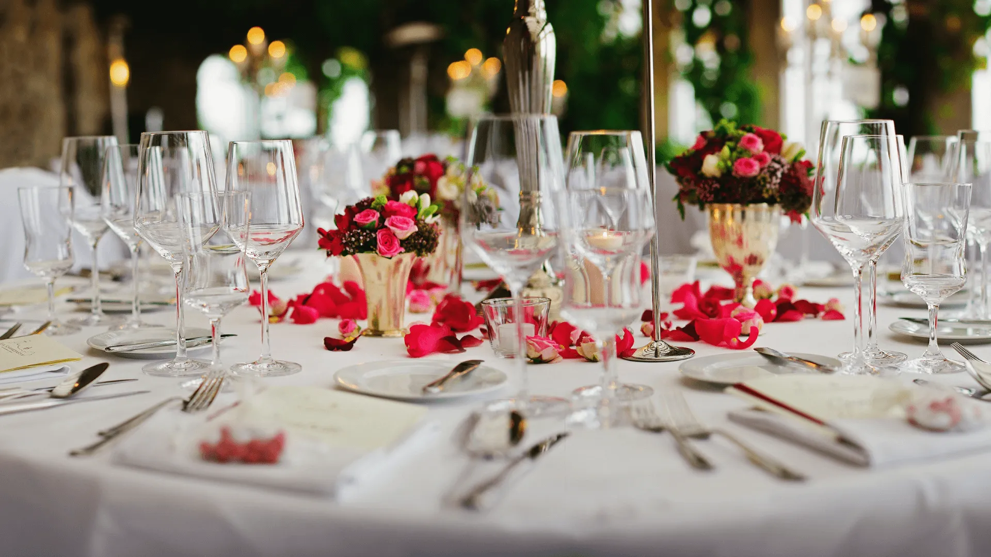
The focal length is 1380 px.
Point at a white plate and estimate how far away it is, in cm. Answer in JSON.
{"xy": [415, 379], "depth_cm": 119.5}
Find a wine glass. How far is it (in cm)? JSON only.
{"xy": [515, 212], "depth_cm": 112.3}
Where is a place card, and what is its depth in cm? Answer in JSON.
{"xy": [334, 416], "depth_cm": 104.0}
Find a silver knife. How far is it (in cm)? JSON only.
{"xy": [160, 343], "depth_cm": 136.6}
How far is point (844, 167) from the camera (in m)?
1.287
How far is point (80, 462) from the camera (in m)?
1.002
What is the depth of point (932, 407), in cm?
101.0
